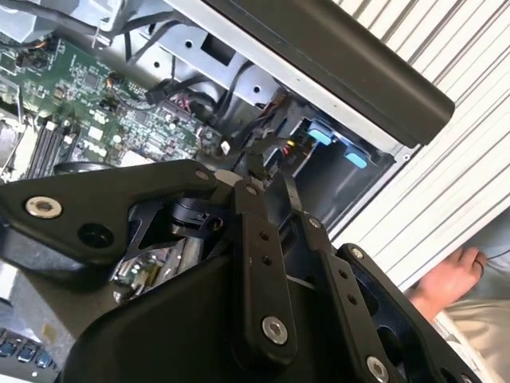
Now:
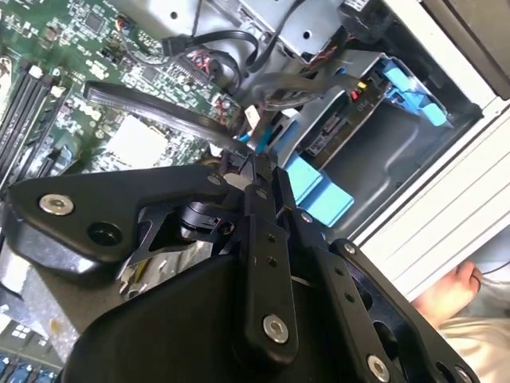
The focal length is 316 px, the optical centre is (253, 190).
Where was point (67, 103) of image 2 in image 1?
[78, 145]
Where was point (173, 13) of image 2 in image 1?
[156, 63]
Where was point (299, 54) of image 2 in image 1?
[253, 105]
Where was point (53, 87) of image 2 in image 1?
[65, 136]
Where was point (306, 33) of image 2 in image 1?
[256, 88]
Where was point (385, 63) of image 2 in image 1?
[309, 123]
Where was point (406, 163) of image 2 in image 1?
[347, 193]
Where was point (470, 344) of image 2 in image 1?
[477, 326]
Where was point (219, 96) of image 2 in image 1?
[202, 129]
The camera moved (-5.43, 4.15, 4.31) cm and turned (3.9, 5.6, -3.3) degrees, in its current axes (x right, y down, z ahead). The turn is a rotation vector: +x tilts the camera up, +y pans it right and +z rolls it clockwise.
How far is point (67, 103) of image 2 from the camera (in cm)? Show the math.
In image 1: (78, 145)
Lens distortion: small
Without the rotation = (78, 145) rotated by (-3.9, -5.6, 3.3) degrees = (39, 153)
Shift in y = 153 - 103 = 50 px
Pixels from centre = 153 - 190 = -37 px
Depth = (focal length * move down - pixels from centre * move ahead) / shift = (316 * 4.15 - (-37) * 4.31) / 50 = (1311.4 - (-159.47)) / 50 = 1470.87 / 50 = 29.4 cm
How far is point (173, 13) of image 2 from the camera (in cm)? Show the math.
In image 1: (156, 63)
Lens distortion: small
Without the rotation = (156, 63) rotated by (-3.9, -5.6, 3.3) degrees = (131, 77)
Shift in y = 77 - 13 = 64 px
Pixels from centre = 77 - 190 = -113 px
Depth = (focal length * move down - pixels from centre * move ahead) / shift = (316 * 4.15 - (-113) * 4.31) / 64 = (1311.4 - (-487.03)) / 64 = 1798.43 / 64 = 28.1 cm
